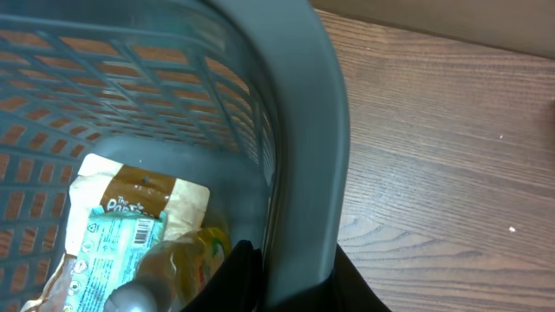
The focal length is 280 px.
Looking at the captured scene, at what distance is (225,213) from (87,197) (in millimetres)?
142

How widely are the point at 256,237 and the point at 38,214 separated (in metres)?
0.219

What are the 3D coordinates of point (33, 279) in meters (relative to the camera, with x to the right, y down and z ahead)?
(-0.239, 0.120, 0.273)

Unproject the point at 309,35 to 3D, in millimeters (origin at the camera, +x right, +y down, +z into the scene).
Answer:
(7, -29, 68)

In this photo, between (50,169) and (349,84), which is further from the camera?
(349,84)

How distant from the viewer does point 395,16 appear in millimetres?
367

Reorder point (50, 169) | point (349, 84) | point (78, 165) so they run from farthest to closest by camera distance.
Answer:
point (349, 84), point (78, 165), point (50, 169)

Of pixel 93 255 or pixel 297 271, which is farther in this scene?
pixel 93 255

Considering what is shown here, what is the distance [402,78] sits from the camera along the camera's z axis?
0.363 metres

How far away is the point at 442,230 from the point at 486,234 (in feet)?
0.164

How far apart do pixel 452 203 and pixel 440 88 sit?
144mm

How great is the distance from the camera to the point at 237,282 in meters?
0.067

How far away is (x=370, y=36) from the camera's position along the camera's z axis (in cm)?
37.4

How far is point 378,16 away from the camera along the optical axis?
37.4 cm

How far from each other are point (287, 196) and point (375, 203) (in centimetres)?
30.1

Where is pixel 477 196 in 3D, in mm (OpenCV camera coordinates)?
(241, 48, 337)

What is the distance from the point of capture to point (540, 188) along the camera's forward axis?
1.093 ft

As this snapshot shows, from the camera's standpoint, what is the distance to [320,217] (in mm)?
69

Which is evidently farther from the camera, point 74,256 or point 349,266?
point 74,256

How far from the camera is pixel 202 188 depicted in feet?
1.043

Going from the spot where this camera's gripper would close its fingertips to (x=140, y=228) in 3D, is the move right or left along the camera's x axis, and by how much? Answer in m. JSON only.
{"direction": "left", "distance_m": 0.132}

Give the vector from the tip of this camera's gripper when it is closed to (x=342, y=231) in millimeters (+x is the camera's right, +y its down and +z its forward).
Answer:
(79, 58, 247)

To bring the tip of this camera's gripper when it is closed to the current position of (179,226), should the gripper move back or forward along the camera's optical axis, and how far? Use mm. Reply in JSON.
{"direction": "forward", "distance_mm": 204}

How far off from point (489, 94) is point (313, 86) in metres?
0.388

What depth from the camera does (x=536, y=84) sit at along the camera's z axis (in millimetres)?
350

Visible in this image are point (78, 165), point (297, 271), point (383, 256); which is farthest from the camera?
point (383, 256)

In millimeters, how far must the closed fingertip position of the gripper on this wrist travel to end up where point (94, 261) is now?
240
